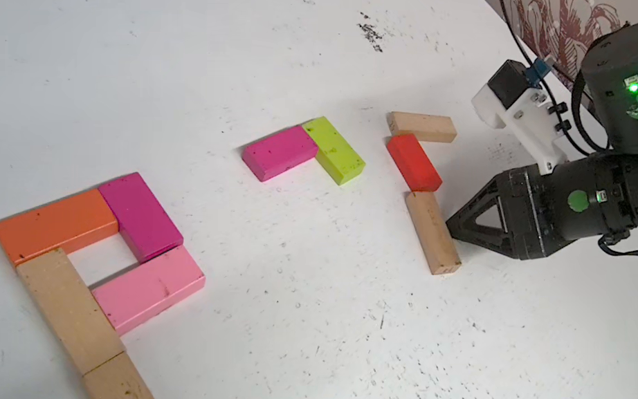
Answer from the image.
Q: For this photo, is the orange block at (57, 224) or the surface at (392, 303) closer to the camera? If it isn't there, say 'NOT_FOUND'.
A: orange block at (57, 224)
Q: Where in the image do you see a light pink block, and how far from the camera (in millimeters)? If it isn't there, say 'NOT_FOUND'.
A: (151, 288), 310 mm
